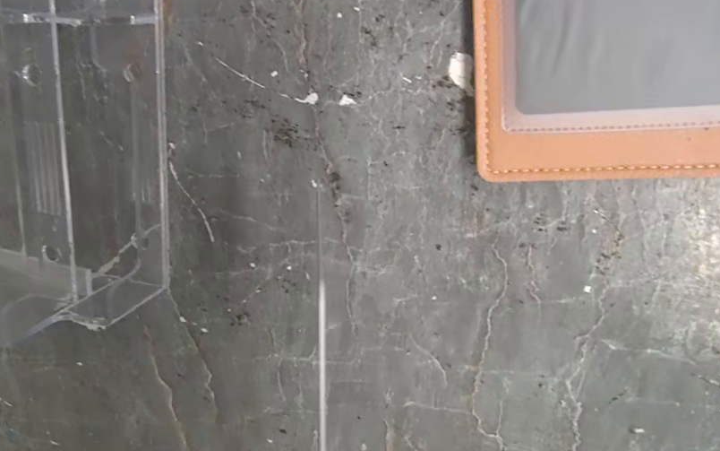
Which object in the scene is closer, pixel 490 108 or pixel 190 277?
pixel 490 108

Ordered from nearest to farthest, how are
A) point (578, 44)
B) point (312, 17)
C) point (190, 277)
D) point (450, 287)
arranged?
point (578, 44) → point (312, 17) → point (450, 287) → point (190, 277)

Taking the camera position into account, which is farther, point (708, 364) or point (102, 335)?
point (102, 335)

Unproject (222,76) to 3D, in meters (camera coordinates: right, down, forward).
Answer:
(-0.049, -0.049, 0.207)

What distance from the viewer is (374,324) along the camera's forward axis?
0.742ft

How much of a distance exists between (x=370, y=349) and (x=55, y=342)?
14.4 centimetres

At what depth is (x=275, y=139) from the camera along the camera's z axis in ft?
0.689

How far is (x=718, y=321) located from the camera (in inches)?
7.82

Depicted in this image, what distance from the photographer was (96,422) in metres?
0.275

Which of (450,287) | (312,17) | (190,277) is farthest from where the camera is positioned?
(190,277)

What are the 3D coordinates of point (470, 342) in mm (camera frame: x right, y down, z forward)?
(39, 38, 220)

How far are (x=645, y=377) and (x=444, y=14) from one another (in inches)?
5.14

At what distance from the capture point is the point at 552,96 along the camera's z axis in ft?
0.582

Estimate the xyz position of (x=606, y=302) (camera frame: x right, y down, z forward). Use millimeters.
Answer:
(80, 23, 204)

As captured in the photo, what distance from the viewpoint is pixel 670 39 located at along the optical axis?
0.167 meters

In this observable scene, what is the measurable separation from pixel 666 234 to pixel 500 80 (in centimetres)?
7.0

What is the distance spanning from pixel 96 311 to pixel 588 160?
0.201m

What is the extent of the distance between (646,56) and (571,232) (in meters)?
0.055

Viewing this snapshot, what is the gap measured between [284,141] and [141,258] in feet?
0.257

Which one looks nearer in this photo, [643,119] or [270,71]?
[643,119]

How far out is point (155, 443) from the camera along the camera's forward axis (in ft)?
0.888

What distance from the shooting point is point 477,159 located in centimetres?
18.7

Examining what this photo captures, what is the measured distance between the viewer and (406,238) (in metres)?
0.212
